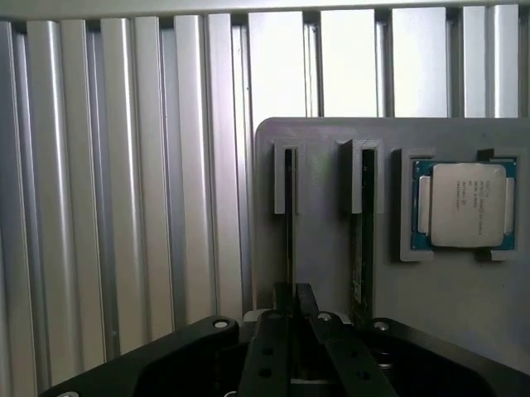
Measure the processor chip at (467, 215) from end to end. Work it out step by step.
Actual size ~ 4.2 cm
Edges: (466, 247), (469, 163)
Size in the image = sqrt((469 - 466)**2 + (247 - 163)**2) = 84 px
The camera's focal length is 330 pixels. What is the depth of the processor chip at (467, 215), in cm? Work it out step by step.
Distance from the camera = focal length * actual size / size in the image = 330 * 4.2 / 84 = 16.5 cm
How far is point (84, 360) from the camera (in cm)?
18.4
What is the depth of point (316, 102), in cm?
18.2
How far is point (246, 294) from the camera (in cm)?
18.4
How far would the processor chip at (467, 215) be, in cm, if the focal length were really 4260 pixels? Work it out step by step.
Distance from the camera = focal length * actual size / size in the image = 4260 * 4.2 / 84 = 213.0 cm
